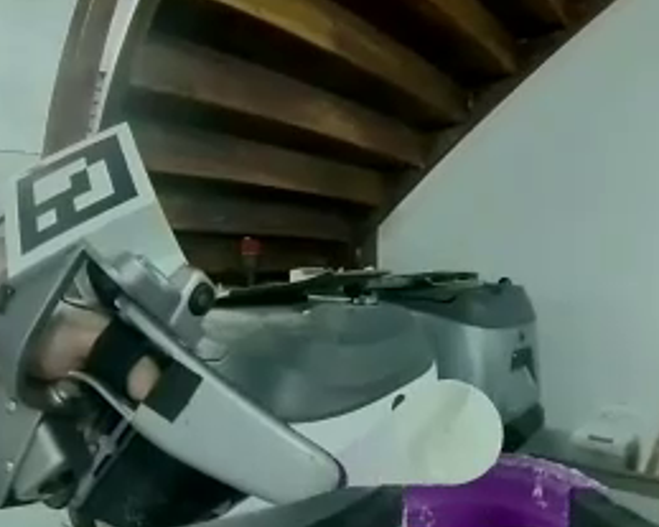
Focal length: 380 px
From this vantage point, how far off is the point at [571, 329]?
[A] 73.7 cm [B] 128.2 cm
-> [B]
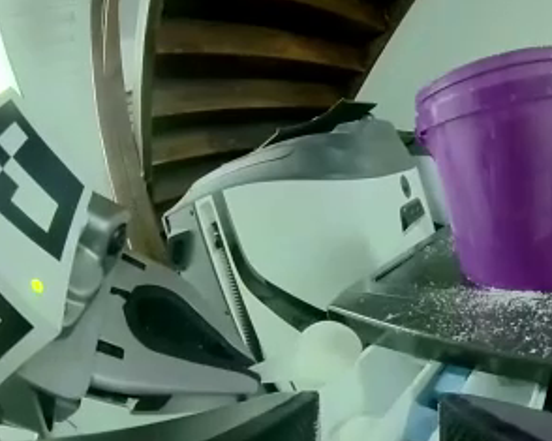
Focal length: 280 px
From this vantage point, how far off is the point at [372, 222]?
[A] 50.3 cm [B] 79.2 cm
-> [A]
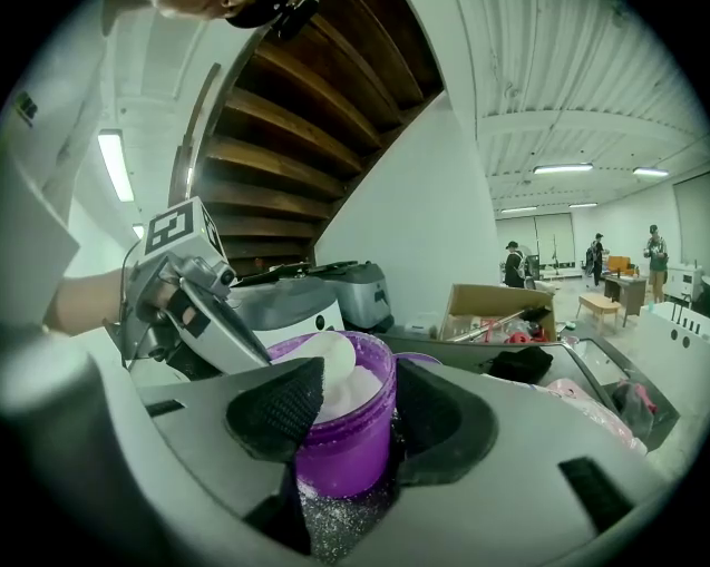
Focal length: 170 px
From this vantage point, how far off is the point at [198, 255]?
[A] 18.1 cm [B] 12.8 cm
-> [B]
